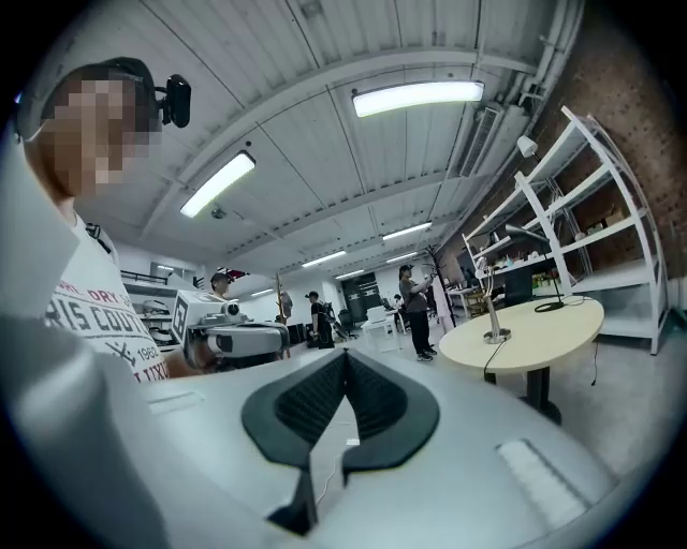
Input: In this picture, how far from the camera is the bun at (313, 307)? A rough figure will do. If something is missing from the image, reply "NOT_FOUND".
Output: NOT_FOUND
Input: Depth estimate for the lamp at (494, 314), please. A rough figure will do. If something is missing from the image, reply "NOT_FOUND".
Output: ~0.6 m.
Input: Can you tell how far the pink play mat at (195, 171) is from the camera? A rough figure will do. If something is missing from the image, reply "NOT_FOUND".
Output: NOT_FOUND
Input: Quick one: depth of the point at (313, 282)? A rough figure will do.
Output: ~5.3 m.
